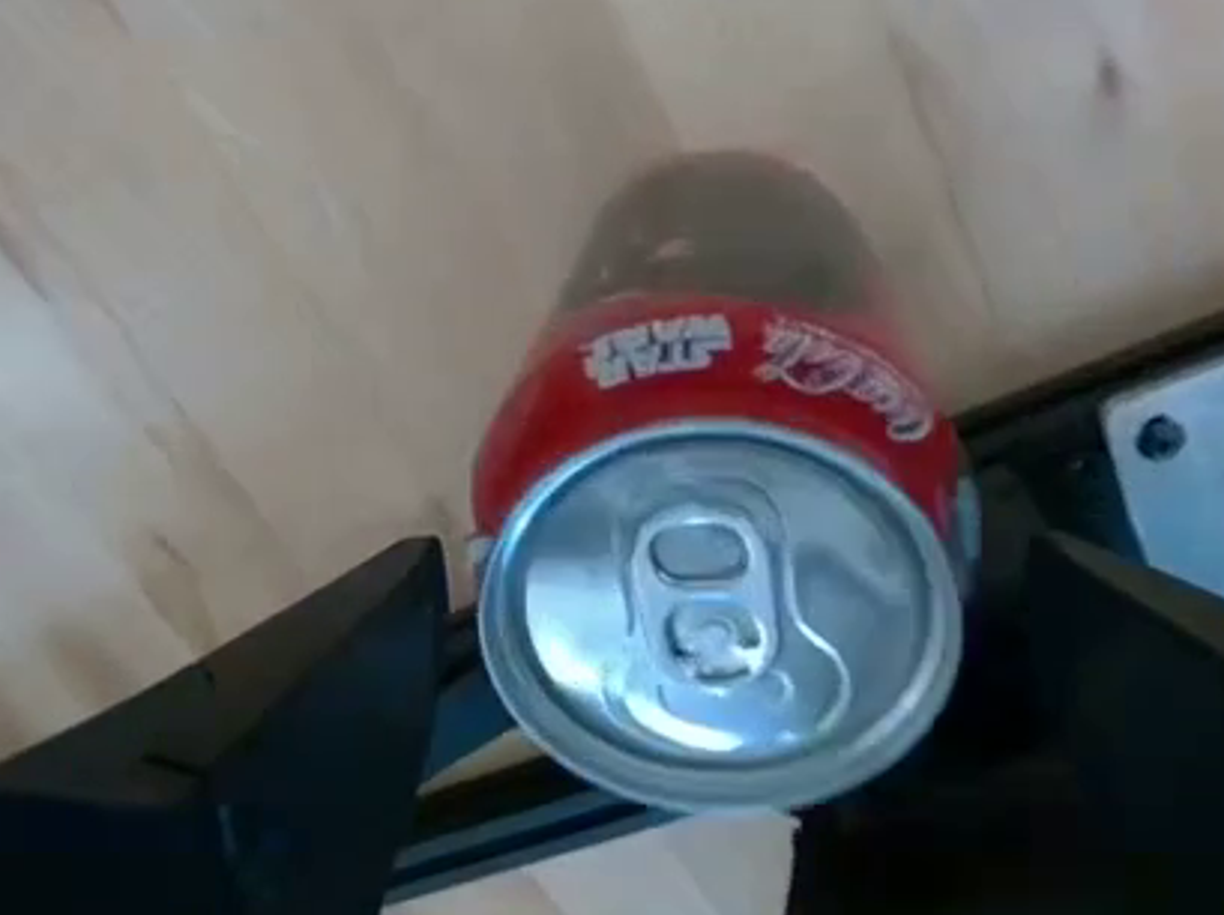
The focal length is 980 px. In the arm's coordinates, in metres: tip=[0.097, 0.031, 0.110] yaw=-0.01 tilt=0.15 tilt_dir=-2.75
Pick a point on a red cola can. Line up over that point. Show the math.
Red cola can: pixel (719, 599)
Going straight down, the gripper lands at: (738, 598)
Error right in the picture ≈ -0.002 m
Error up in the picture ≈ 0.001 m
Picture right, in the arm's axes = (cos(yaw), sin(yaw)) = (cos(-0.01), sin(-0.01)) = (1.000, -0.010)
Picture up, in the arm's axes = (-sin(yaw), cos(yaw)) = (0.010, 1.000)
Move = error right · picture right + error up · picture up = -0.002 · (1.000, -0.010) + 0.001 · (0.010, 1.000) = (-0.002, 0.001) m
New position = tip + move = (0.097, 0.031) + (-0.002, 0.001) = (0.095, 0.032) m
Length of the move = √((-0.002)² + 0.001²) = 0.002 m
Lined up to begin with (within 0.02 m)? 0.002 < 0.02, so yes
